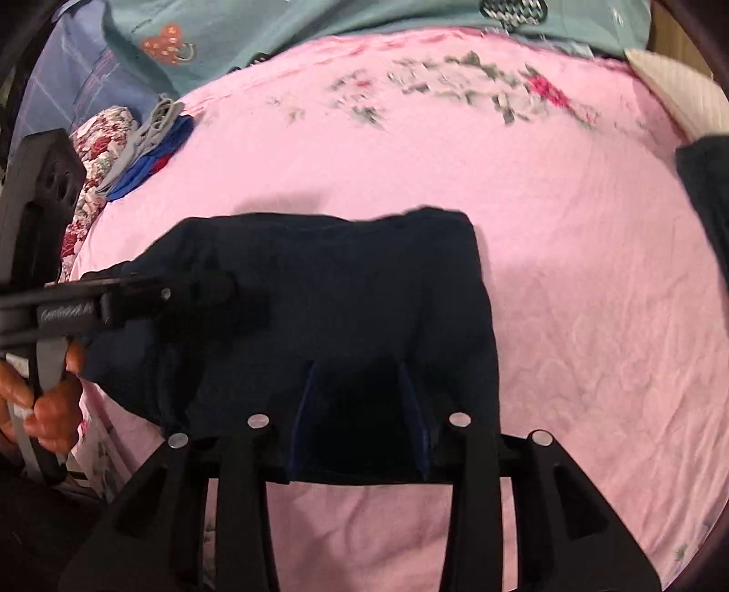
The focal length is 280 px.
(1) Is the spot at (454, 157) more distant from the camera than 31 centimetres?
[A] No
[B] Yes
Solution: [A]
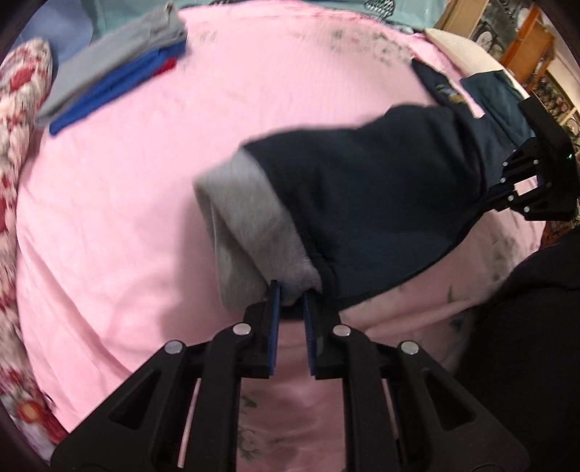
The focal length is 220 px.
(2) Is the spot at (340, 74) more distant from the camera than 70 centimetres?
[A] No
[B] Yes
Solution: [A]
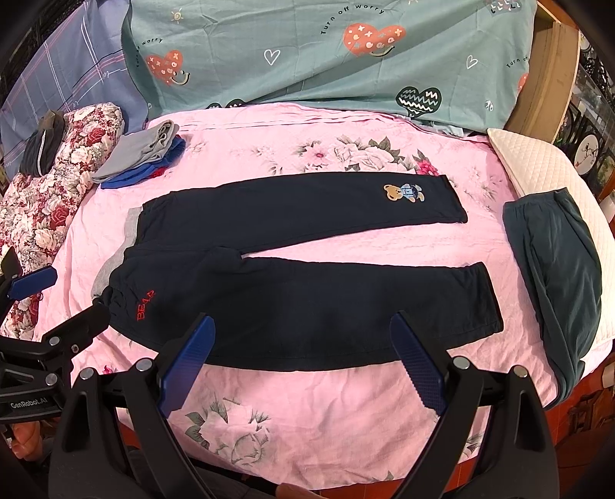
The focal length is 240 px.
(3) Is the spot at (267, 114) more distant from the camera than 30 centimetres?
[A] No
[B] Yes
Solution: [B]
